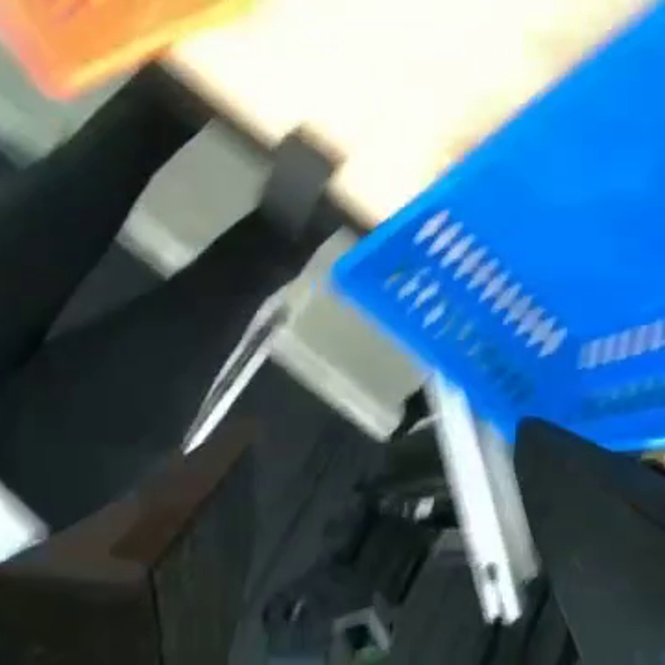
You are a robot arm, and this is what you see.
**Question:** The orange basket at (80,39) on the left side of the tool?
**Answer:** Yes

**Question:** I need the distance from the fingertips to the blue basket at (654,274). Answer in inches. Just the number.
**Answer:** 5.9

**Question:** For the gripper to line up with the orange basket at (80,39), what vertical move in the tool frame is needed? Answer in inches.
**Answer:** 3.1 up

